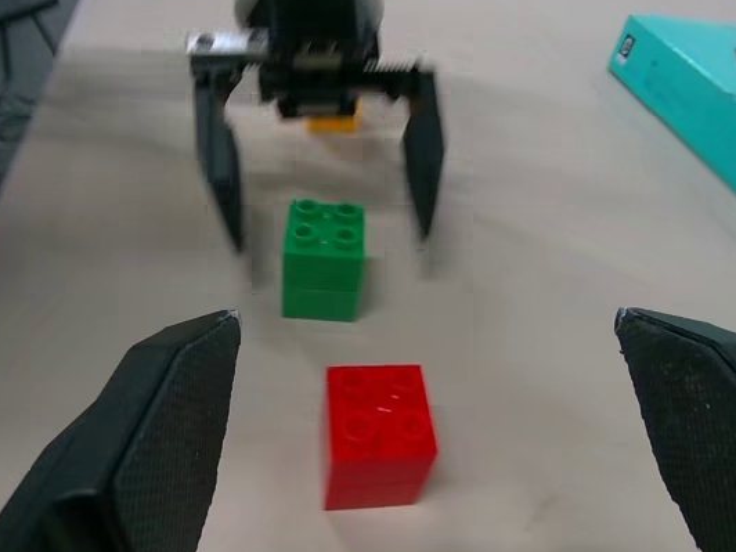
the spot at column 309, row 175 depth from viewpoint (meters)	0.284
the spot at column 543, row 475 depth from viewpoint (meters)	0.185
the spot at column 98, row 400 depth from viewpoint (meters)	0.067
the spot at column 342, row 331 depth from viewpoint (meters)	0.221
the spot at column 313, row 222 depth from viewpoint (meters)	0.215
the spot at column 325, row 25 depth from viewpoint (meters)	0.212
